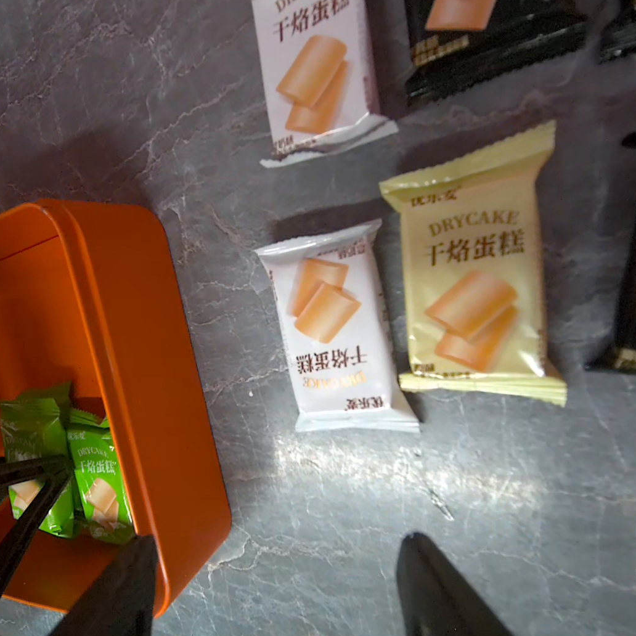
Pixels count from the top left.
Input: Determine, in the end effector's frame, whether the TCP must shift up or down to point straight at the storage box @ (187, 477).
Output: down
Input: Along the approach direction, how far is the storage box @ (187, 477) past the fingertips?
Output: about 88 millimetres
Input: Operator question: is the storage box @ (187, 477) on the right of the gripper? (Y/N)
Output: N
